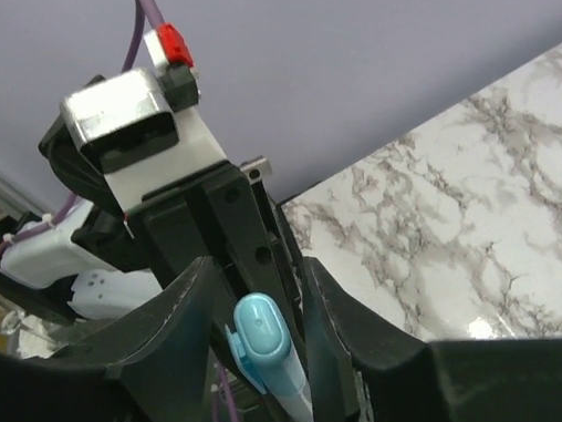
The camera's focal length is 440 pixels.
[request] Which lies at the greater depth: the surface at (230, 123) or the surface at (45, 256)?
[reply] surface at (230, 123)
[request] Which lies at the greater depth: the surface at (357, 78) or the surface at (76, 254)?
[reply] surface at (357, 78)
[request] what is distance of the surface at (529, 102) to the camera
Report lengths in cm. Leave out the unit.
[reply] 63.1
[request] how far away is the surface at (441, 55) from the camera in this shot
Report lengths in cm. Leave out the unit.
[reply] 67.2
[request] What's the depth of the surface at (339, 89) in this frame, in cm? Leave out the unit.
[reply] 66.2
